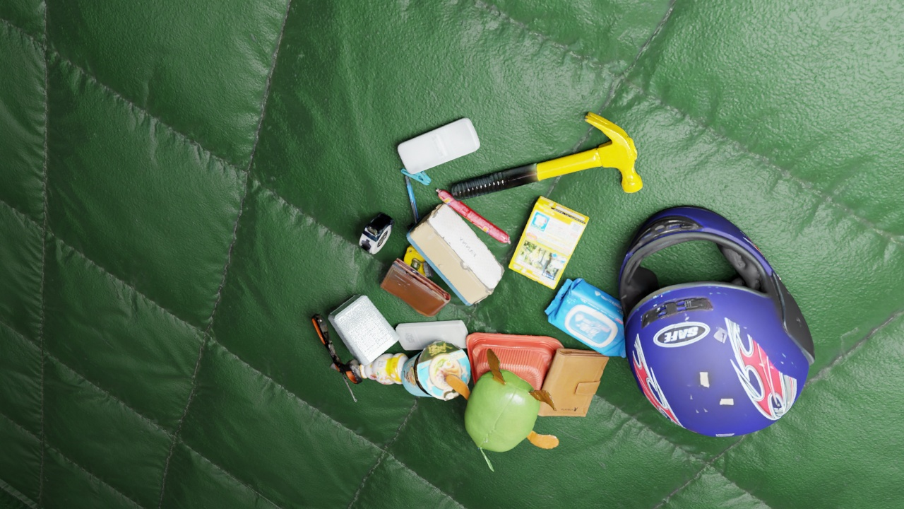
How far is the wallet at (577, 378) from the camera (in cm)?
115.0
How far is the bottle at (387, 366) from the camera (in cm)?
133.5
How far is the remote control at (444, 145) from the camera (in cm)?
104.8
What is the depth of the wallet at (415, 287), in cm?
119.1
